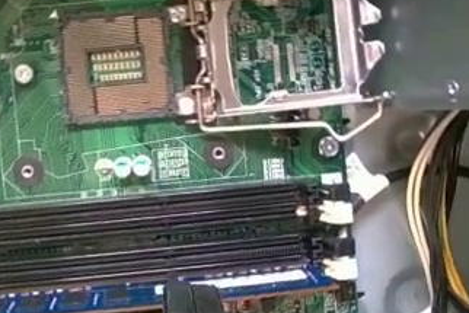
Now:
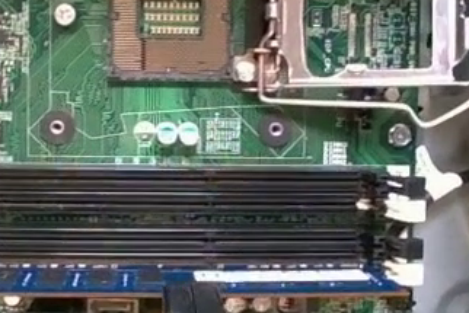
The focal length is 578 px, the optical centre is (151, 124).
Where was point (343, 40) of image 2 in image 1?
[269, 68]
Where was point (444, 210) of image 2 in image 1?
[381, 207]
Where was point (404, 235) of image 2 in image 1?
[343, 234]
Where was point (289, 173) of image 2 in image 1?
[234, 191]
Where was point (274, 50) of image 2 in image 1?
[207, 85]
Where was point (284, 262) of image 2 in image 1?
[236, 270]
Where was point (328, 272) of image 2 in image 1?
[274, 275]
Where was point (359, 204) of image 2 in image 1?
[298, 211]
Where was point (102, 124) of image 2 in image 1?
[67, 164]
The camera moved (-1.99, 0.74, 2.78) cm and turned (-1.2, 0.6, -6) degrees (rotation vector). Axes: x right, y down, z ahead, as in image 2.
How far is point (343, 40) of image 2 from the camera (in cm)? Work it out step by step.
In image 1: (269, 68)
Lens distortion: small
Without the rotation = (269, 68) rotated by (1.2, -0.6, 6) degrees = (269, 68)
Shift in x = 269 - 343 = -74 px
Pixels from centre = 269 - 151 = 118 px
Depth = (focal length * move right - pixels from centre * move ahead) / shift = (578 * (-1.99) - 118 * 2.78) / (-74) = (-1150.22 - 328.04) / (-74) = -1478.26 / (-74) = 20.0 cm
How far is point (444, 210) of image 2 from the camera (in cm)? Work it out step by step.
In image 1: (381, 207)
Lens distortion: small
Without the rotation = (381, 207) rotated by (1.2, -0.6, 6) degrees = (364, 217)
Shift in x = 364 - 444 = -80 px
Pixels from centre = 364 - 151 = 213 px
Depth = (focal length * move right - pixels from centre * move ahead) / shift = (578 * (-1.99) - 213 * 2.78) / (-80) = (-1150.22 - 592.14) / (-80) = -1742.36 / (-80) = 21.8 cm
